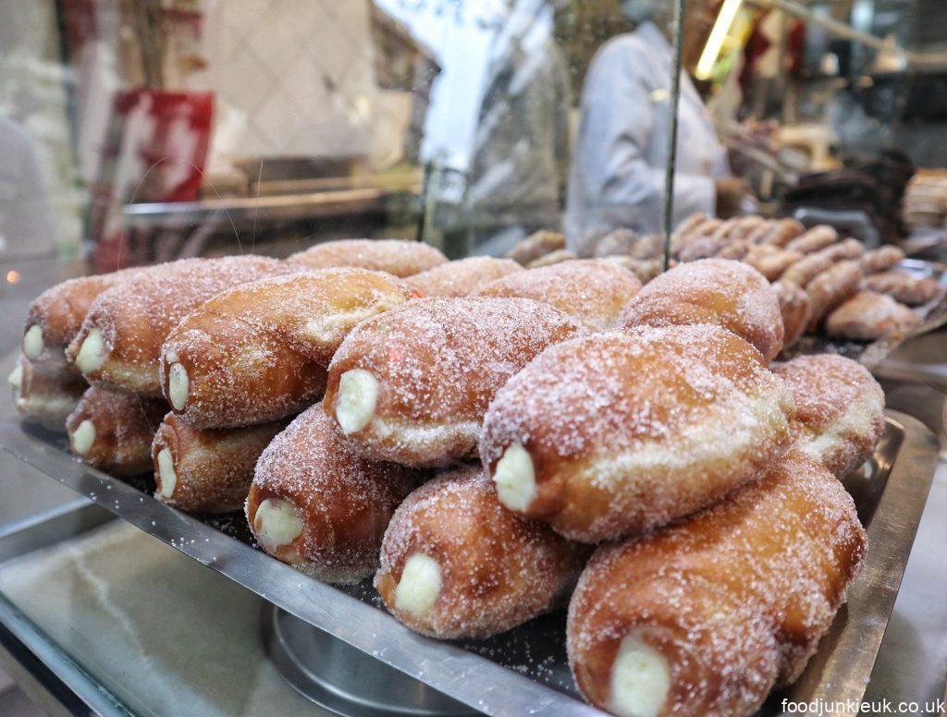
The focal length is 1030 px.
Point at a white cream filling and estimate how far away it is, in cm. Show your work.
Location: (515, 479)
Edge pixels: (514, 443), (517, 510)
Apparent size = √((517 − 514)² + (510 − 443)²) = 67 px
Actual size ≈ 2.4 cm
Depth = focal length × actual size ÷ apparent size = 1030 × 2.4 ÷ 67 = 36.9 cm
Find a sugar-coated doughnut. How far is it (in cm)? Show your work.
Location: (633, 430)
Edge pixels: (483, 464), (787, 393)
Apparent size = √((787 − 483)² + (464 − 393)²) = 312 px
Actual size ≈ 11.0 cm
Depth = focal length × actual size ÷ apparent size = 1030 × 11.0 ÷ 312 = 36.3 cm
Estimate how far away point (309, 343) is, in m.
0.480
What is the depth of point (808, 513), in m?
0.389
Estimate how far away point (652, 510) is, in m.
0.361
